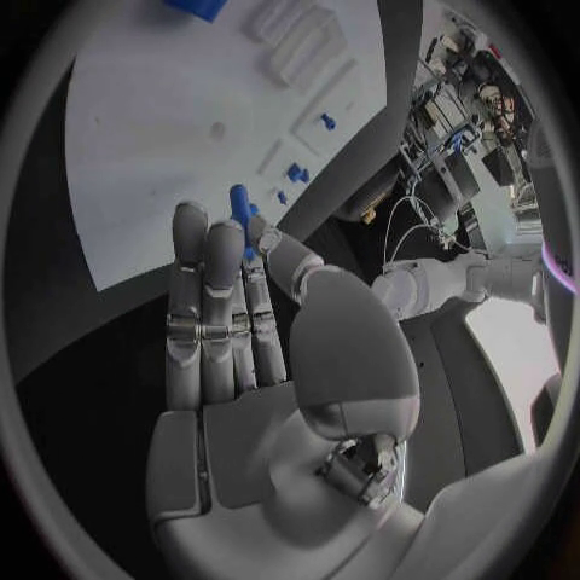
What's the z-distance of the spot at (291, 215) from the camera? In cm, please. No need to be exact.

45 cm.

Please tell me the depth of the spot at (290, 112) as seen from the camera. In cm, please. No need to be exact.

Looks like 15 cm.

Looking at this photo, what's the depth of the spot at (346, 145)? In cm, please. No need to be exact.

27 cm or so.

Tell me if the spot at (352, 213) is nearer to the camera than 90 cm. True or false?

False.

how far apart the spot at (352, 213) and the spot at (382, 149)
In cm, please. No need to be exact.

About 110 cm, straight-line.

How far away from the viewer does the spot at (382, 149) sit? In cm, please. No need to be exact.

Close to 39 cm.

